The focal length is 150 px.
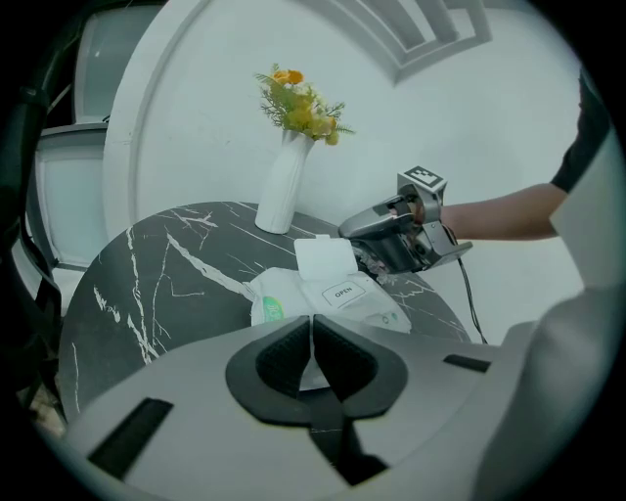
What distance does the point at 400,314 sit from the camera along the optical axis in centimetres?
14.8

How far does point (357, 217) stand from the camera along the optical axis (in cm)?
20.6

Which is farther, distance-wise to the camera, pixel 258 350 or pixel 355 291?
pixel 355 291

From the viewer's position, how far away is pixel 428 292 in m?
0.387

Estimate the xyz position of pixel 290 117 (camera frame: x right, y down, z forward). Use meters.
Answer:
(-0.044, -0.267, 0.244)

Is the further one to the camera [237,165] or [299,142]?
[237,165]

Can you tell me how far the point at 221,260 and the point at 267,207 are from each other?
0.577 ft

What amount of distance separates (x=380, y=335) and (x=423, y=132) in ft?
2.695

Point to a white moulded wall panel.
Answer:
(429, 29)

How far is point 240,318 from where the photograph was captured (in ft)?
0.449

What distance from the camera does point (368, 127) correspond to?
60.0 cm

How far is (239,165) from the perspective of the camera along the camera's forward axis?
0.451 metres

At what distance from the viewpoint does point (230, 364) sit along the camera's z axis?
0.049 m

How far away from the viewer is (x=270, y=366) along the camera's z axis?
0.061 meters

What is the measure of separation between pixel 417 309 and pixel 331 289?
0.268 m

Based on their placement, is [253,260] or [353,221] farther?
[253,260]

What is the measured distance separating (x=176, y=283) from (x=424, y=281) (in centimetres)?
66.8

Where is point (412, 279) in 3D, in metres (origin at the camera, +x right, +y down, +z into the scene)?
(0.331, 0.106, 0.429)
